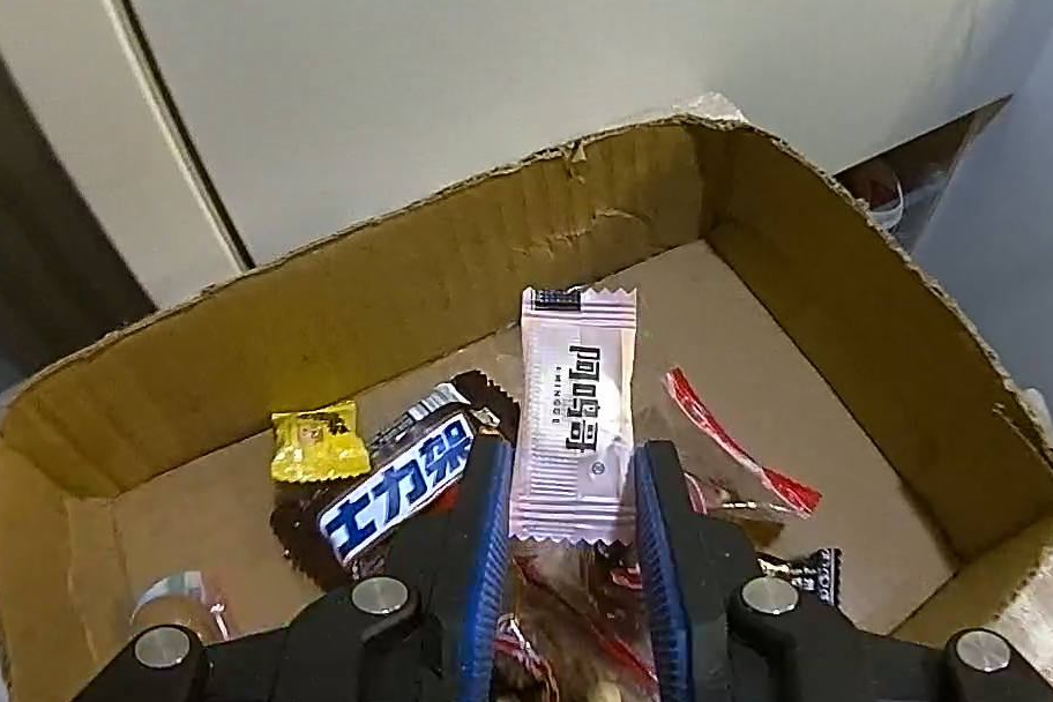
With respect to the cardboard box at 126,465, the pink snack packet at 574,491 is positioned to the right in the frame.
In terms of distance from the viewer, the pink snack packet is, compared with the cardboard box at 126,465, closer.
